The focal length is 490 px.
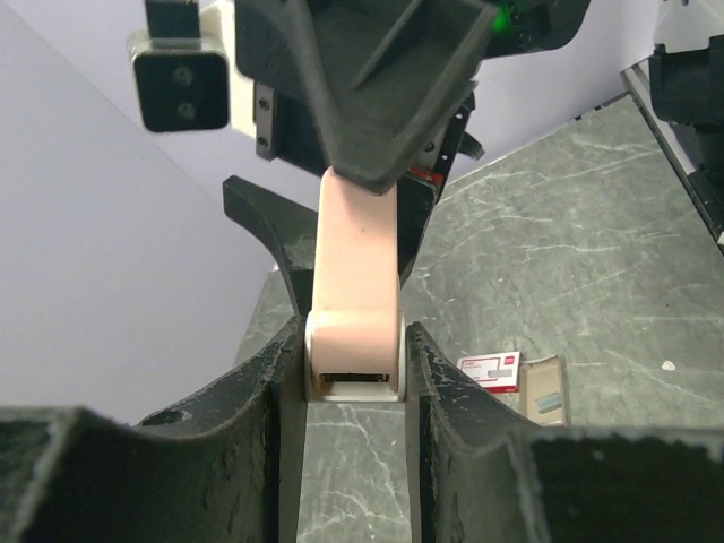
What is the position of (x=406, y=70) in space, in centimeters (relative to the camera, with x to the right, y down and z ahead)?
(1.3, -5.7, 13.9)

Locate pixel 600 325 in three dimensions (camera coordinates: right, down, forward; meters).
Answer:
(0.225, 0.051, 0.450)

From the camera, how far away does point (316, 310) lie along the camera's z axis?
0.417 feet

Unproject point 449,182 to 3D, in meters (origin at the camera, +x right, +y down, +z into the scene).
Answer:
(0.151, -0.152, 0.832)

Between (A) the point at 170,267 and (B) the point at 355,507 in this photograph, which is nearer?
(B) the point at 355,507

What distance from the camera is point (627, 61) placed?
685 millimetres

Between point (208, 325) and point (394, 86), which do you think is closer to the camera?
point (394, 86)

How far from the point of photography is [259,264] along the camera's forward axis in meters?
0.995

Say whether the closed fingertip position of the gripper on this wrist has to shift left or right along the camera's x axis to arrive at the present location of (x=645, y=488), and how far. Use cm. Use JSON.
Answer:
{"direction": "right", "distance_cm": 1.8}

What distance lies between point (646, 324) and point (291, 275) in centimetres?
36.1

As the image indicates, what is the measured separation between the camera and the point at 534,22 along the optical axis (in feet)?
0.826

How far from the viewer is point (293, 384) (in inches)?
4.41

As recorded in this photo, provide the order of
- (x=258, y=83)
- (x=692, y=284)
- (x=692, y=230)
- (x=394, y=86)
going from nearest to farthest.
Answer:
1. (x=394, y=86)
2. (x=258, y=83)
3. (x=692, y=284)
4. (x=692, y=230)

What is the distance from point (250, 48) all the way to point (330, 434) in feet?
1.568

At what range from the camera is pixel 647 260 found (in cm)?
46.5

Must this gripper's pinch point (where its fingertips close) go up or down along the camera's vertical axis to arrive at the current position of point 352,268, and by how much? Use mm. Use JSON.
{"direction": "up", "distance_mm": 19}

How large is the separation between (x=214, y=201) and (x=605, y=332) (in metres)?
0.748

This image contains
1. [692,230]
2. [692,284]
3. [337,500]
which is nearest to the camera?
[692,284]

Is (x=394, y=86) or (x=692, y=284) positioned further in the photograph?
(x=692, y=284)

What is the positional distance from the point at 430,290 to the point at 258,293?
1.407 feet

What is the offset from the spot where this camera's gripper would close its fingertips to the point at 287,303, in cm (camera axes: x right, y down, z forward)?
(-13.0, 3.9, 72.1)

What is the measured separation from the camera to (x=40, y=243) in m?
0.666

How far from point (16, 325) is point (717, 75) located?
774 mm

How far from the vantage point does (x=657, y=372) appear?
38.9 cm

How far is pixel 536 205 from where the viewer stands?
0.620 meters

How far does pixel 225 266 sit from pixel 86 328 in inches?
11.20

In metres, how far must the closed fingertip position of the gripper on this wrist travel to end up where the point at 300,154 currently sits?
0.124
